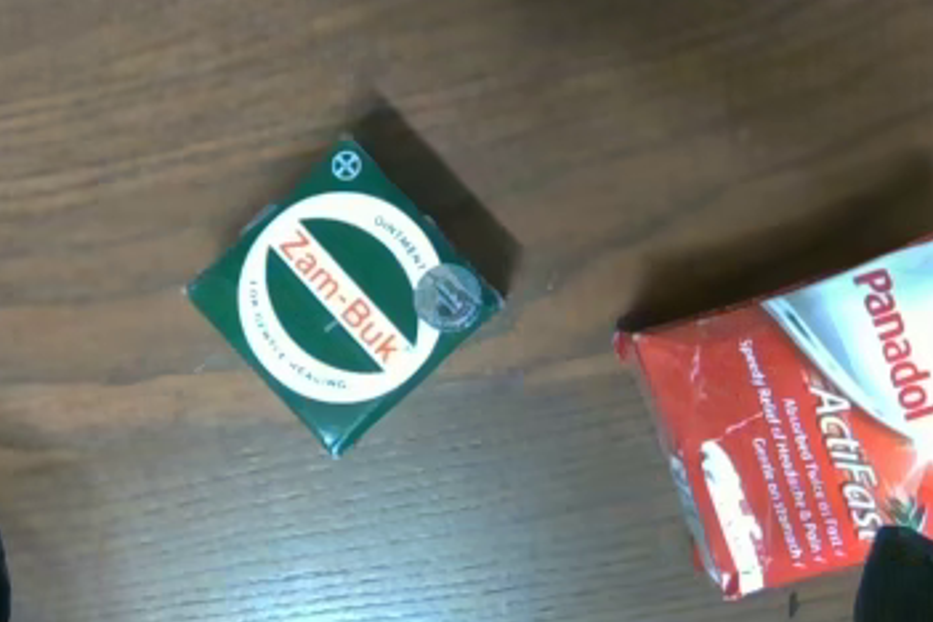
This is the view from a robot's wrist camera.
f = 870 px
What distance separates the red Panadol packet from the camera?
Roughly 21 centimeters.
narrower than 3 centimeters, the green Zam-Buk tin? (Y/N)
N.
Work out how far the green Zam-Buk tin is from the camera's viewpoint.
Roughly 23 centimeters.
